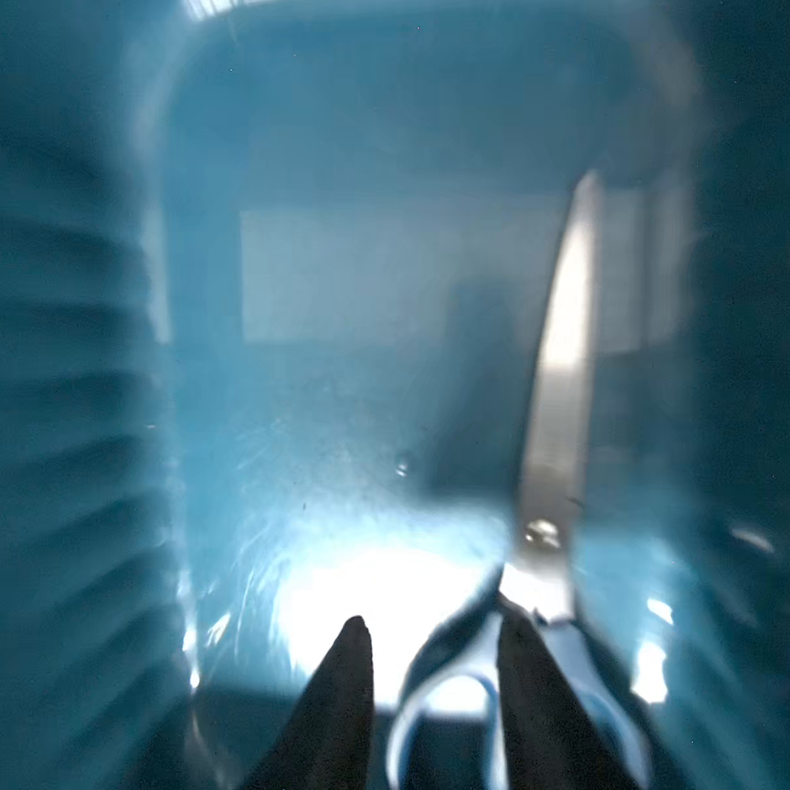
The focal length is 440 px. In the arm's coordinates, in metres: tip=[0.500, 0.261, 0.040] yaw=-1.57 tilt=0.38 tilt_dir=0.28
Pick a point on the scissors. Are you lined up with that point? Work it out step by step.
Scissors: at (536, 580)
Spot straight below the gripper: (454, 582)
Offset right in the image ≈ 0.022 m
Offset up in the image ≈ 0.002 m
Image right, in the arm's axes = (cos(yaw), sin(yaw)) = (cos(-1.57), sin(-1.57)) = (0.001, -1.000)
Image up, in the arm's axes = (-sin(yaw), cos(yaw)) = (1.000, 0.001)
Move = offset right * image right + offset up * image up = 0.022 * (0.001, -1.000) + 0.002 * (1.000, 0.001) = (0.002, -0.022) m
Target = tip + move = (0.500, 0.261) + (0.002, -0.022) = (0.502, 0.239) m
Length of the move = sqrt(0.002^2 + (-0.022)^2) = 0.022 m
Lined up (within 0.02 m)? 0.022 >= 0.02, so no
